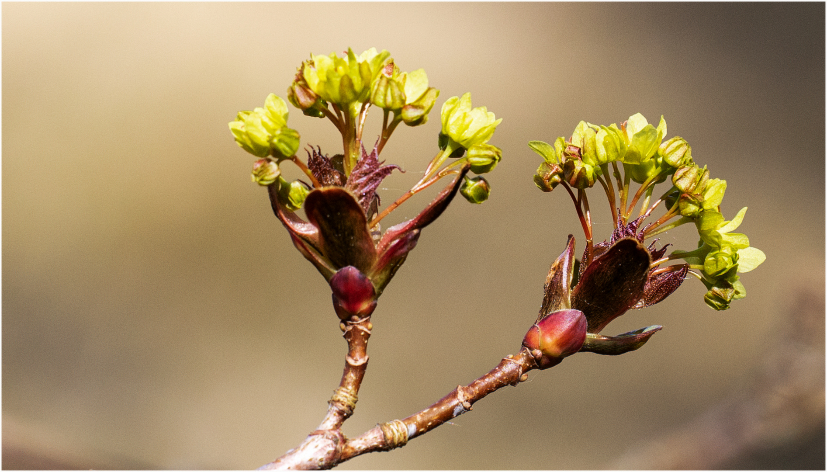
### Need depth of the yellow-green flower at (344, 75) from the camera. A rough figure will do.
Roughly 73 mm from the viewpoint.

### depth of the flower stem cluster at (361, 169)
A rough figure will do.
Close to 78 mm.

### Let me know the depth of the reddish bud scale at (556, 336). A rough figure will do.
It's roughly 81 mm from the lens.

